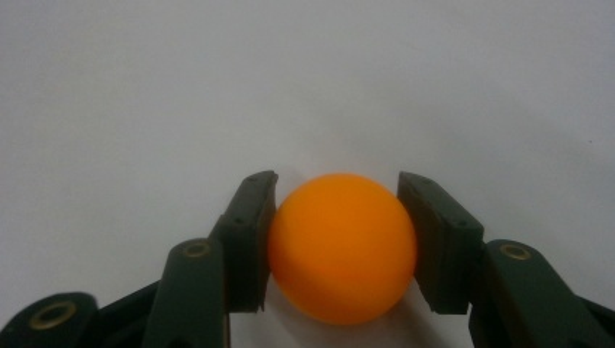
### Find the distance between pixel (498, 92) and the camera.
1. 22.0 inches
2. 5.5 inches
3. 11.0 inches
4. 2.7 inches
2.

### Which is closer to where the photo was taken from, pixel (177, 121) or the orange ball near (341, 248)?
1. pixel (177, 121)
2. the orange ball near (341, 248)
2.

### What is the distance between pixel (414, 219) and pixel (498, 92), measured point to point?
1. 1.9 inches
2. 12.9 inches
3. 3.6 inches
4. 6.8 inches
3.

### From the camera, how far is pixel (331, 180)?
1. 6.6 inches
2. 3.2 inches
2.

### Between the orange ball near (341, 248) and pixel (360, 154), how far is it?
1. 2.5 inches
2. 3.9 inches
3. 8.9 inches
4. 5.9 inches
1.

### Looking at this photo, what's the depth of pixel (360, 154)?
1. 8.5 inches
2. 5.0 inches
2.

### Of pixel (158, 61) and pixel (414, 219), which is a longer way from the camera?
1. pixel (414, 219)
2. pixel (158, 61)
2.

